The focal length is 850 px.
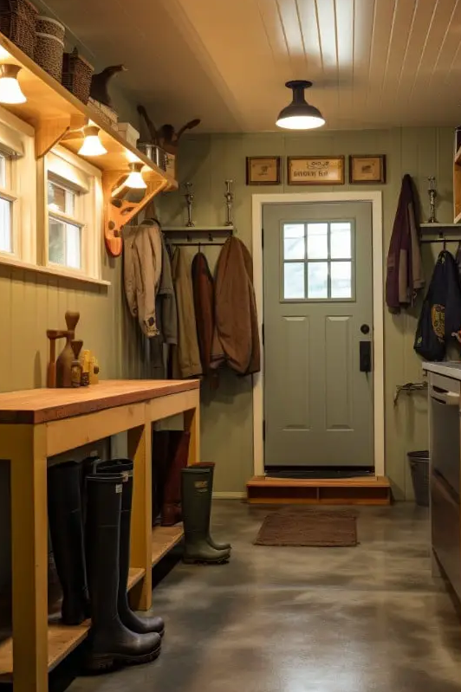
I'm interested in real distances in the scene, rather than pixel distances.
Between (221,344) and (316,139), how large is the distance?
1.63 meters

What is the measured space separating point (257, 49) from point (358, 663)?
306cm

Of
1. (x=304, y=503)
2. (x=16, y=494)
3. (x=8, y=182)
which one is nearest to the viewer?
(x=16, y=494)

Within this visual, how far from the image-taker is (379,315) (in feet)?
19.5

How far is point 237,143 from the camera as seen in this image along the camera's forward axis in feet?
19.9

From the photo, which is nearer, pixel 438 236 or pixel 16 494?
pixel 16 494

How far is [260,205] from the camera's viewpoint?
6.05 m

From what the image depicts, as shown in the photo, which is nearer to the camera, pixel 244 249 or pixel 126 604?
pixel 126 604

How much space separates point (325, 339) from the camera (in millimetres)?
6013

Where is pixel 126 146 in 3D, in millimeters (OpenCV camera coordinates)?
(-476, -915, 3914)

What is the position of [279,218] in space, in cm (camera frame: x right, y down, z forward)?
(35, -91, 605)

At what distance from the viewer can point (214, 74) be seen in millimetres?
4780

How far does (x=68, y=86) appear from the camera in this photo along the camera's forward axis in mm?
3324

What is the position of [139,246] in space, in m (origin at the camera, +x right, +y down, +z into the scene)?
(-0.55, -0.60, 5.10)

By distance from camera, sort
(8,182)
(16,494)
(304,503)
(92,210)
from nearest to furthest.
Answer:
(16,494) → (8,182) → (92,210) → (304,503)

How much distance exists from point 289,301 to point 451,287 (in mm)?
1119

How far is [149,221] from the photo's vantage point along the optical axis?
534 centimetres

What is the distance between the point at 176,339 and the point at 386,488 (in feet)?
5.63

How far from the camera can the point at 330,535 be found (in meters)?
4.63

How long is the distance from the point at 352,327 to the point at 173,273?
4.31 ft

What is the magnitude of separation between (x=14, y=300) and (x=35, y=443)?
125cm

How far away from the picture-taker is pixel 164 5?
3.82 meters
